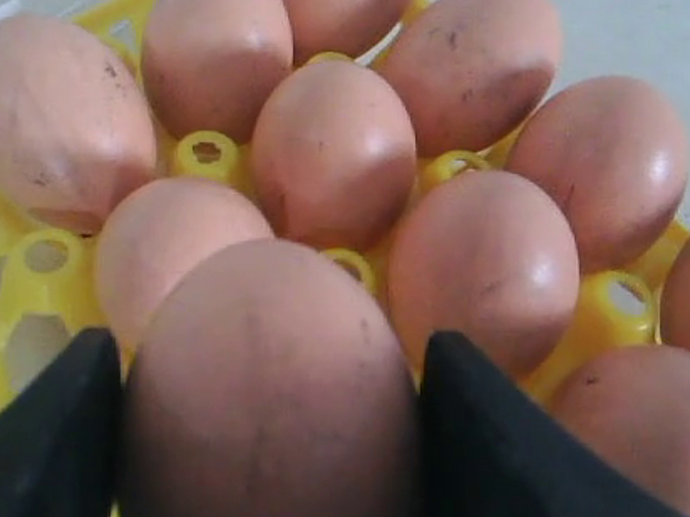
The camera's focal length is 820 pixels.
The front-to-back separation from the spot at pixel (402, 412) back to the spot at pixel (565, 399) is 8 centimetres.
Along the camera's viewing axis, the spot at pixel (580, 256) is 21 centimetres out.
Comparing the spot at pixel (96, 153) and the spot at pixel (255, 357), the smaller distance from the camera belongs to the spot at pixel (255, 357).
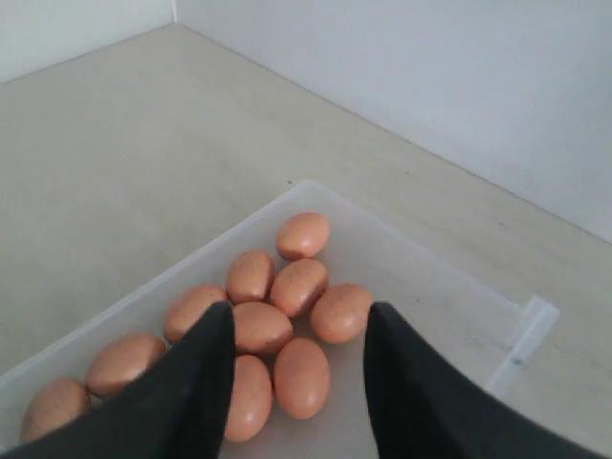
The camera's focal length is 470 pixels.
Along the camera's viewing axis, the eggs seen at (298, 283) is 39 centimetres out.
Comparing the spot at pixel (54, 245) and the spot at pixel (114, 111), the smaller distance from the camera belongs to the spot at pixel (54, 245).
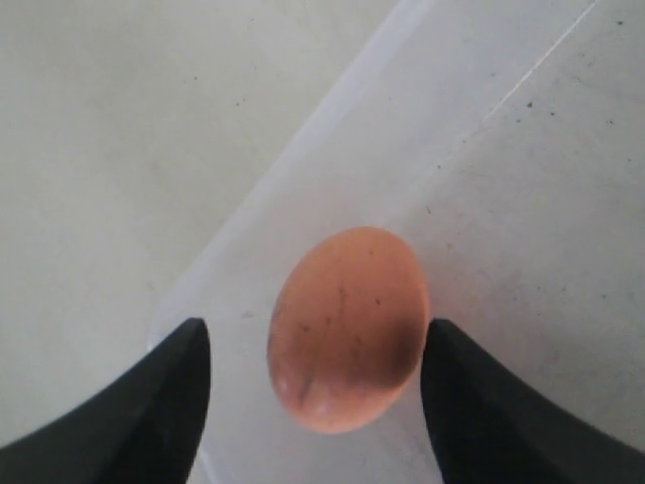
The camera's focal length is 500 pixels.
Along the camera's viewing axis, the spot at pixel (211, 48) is 23 centimetres out.
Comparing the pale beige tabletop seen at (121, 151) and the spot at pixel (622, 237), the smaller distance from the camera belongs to the spot at pixel (622, 237).
